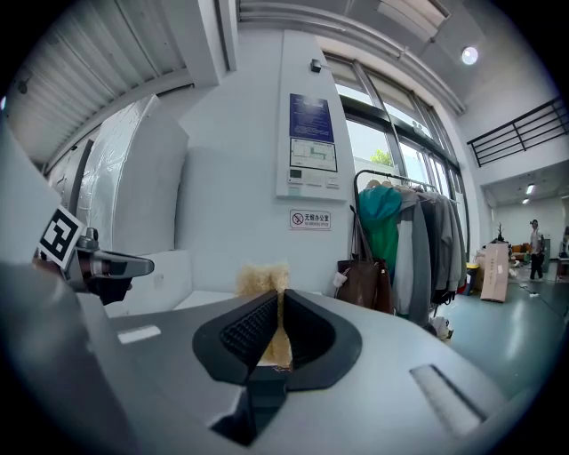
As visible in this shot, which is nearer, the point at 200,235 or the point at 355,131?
the point at 200,235

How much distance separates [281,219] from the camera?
0.751 meters

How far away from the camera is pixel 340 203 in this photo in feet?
2.577

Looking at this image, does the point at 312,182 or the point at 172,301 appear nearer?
the point at 172,301

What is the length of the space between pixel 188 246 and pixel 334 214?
2.873ft

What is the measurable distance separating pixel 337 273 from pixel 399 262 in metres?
0.350

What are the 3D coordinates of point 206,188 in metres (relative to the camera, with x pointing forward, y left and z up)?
(0.704, 0.443, 0.214)

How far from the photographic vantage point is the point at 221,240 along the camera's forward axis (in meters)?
0.698

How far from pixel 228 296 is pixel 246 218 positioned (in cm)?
43.0

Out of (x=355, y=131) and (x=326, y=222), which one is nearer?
(x=326, y=222)

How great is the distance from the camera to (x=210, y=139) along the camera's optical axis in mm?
725

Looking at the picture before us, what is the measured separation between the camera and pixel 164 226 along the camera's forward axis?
52.7 cm

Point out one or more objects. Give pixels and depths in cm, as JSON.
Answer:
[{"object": "yellow sponge", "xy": [262, 279], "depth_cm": 12.2}, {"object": "coat rack", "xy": [395, 239], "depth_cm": 62.4}, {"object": "small no-smoking sign", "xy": [309, 220], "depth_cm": 76.8}, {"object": "white wall", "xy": [232, 177], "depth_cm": 73.0}, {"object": "brown bag", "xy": [364, 285], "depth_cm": 47.9}, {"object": "blue notice board", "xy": [310, 119], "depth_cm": 78.2}]

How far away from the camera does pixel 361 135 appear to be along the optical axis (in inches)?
51.66

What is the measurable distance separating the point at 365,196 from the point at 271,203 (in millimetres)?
589

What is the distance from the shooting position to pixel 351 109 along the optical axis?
1185mm

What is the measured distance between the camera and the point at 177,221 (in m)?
0.658

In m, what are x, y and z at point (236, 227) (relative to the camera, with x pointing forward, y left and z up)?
(0.715, 0.259, -0.012)
